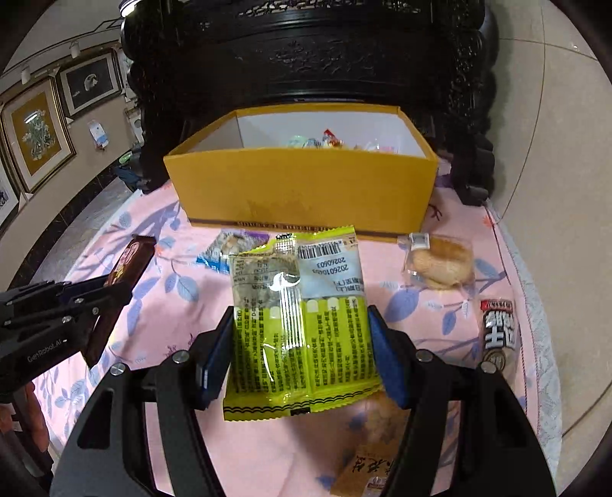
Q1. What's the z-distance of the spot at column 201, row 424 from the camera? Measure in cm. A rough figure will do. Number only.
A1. 15

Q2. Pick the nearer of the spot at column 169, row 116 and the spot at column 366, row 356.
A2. spot at column 366, row 356

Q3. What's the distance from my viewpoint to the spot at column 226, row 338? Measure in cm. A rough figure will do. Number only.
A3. 9

